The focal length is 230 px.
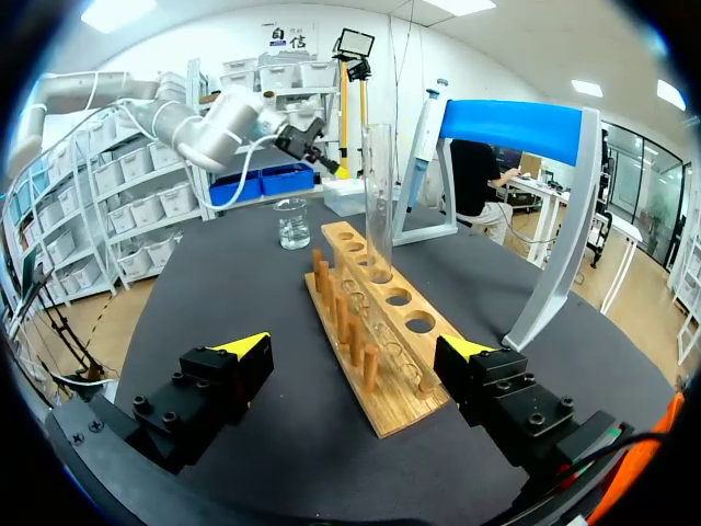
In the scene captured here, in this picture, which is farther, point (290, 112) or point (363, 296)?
point (290, 112)

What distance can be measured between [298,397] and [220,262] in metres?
0.32

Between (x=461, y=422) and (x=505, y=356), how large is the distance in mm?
139

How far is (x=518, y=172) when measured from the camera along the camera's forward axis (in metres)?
1.43

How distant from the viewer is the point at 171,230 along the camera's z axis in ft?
5.58

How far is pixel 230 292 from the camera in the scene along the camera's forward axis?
31.8 cm

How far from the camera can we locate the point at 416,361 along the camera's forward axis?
129 millimetres

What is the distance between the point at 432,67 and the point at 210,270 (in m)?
3.25

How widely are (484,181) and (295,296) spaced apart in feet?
5.27

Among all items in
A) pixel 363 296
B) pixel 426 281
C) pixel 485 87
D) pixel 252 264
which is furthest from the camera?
pixel 485 87

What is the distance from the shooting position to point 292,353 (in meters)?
0.23

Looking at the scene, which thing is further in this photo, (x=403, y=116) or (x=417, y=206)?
(x=403, y=116)

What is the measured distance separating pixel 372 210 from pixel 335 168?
0.39 m

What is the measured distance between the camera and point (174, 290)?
31.4cm

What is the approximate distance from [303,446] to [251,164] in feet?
7.65

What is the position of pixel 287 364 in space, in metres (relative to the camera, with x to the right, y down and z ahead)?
(-0.070, 0.112, 0.214)

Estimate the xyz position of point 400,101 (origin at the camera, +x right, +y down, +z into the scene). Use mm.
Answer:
(529, -1797, 2225)

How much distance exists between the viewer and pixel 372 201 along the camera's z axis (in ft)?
0.53

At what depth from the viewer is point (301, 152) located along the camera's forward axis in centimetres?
48.0

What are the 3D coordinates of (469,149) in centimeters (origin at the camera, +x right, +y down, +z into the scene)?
(81.2, -75.2, 137.3)

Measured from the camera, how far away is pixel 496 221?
156.0 centimetres

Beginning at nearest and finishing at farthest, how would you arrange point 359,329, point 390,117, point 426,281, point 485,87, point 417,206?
point 359,329 → point 426,281 → point 417,206 → point 390,117 → point 485,87
